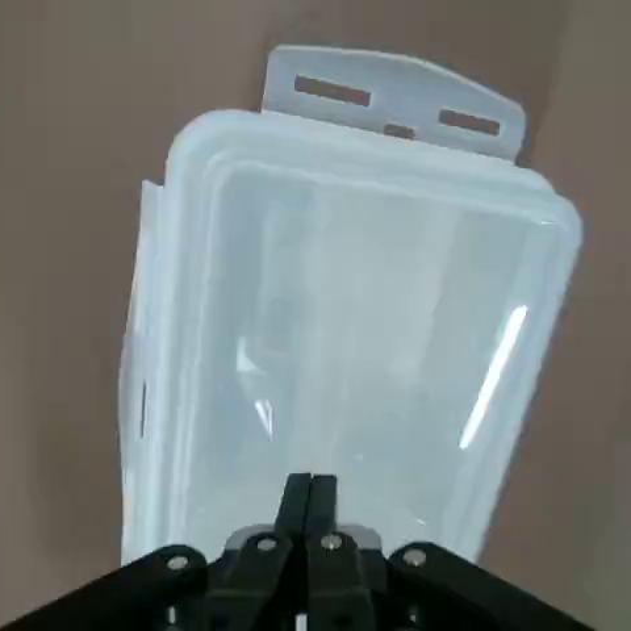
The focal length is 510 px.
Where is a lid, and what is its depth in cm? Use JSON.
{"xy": [349, 288], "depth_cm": 29.8}
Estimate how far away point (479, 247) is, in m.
0.27
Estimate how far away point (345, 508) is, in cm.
32.0
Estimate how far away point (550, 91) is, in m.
0.29
